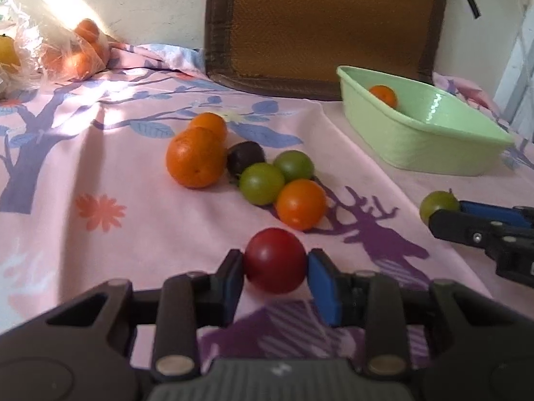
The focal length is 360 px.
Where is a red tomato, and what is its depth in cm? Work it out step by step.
Location: (275, 260)
Edges: (275, 227), (275, 295)
Size in the image = 295 - 227 = 68 px
Physical size ≈ 2.9 cm
Depth = focal length * physical size / size in the image = 360 * 2.9 / 68 = 15.4 cm
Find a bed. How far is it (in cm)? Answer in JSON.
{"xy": [32, 229], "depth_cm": 16.3}
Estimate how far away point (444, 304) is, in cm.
8.0
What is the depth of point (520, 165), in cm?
42.8
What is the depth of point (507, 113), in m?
0.687
